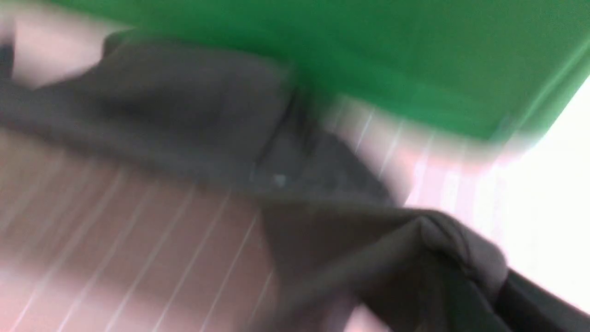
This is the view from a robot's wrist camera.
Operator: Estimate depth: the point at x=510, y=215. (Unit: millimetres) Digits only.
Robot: 565
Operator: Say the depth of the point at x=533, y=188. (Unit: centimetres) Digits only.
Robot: 58.7
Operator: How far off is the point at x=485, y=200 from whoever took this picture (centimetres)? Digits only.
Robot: 57.5
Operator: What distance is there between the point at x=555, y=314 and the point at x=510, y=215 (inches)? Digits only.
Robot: 21.1
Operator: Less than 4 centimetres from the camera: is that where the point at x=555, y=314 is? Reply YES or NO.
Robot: NO
